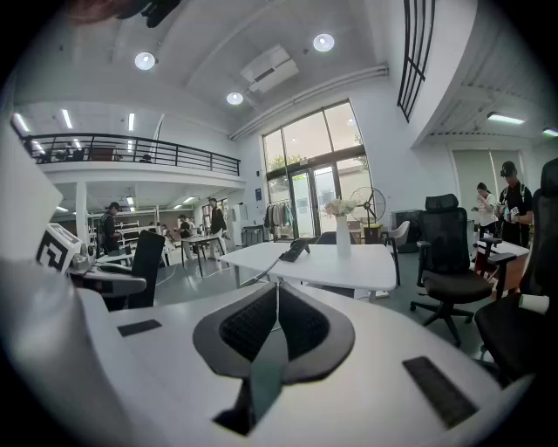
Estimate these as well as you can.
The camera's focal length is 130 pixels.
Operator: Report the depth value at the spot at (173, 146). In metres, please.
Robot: 3.25 metres
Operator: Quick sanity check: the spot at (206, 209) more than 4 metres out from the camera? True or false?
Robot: true
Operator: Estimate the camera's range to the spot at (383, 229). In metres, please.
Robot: 2.81 metres
